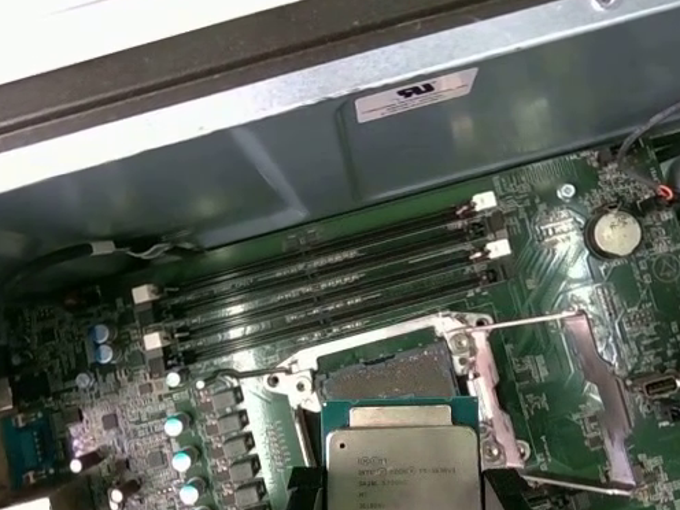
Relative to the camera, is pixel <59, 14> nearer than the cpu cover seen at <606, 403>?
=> no
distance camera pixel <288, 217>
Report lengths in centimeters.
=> In this image, the depth of pixel <288, 217> is roughly 22.5 cm.
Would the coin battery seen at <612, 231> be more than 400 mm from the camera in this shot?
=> no
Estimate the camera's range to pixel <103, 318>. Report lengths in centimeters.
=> Along the camera's viewing axis, pixel <103, 318> is 24.8 cm out.
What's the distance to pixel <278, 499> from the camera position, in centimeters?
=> The estimated depth of pixel <278, 499> from the camera is 23.0 cm.
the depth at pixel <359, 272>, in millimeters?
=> Measured from the camera, pixel <359, 272> is 239 mm away.
